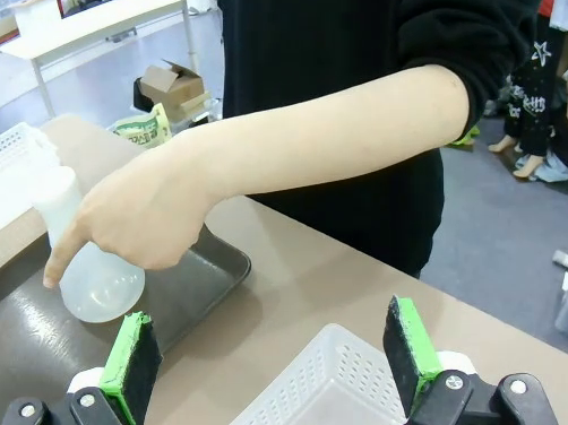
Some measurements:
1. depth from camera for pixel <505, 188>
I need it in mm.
1882 millimetres
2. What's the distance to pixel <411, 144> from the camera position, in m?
0.317 metres
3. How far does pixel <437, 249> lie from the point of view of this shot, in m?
1.623 metres
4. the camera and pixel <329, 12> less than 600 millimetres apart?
Yes
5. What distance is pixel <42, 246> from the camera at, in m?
0.507 metres
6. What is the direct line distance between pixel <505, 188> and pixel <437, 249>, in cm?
61.9 centimetres
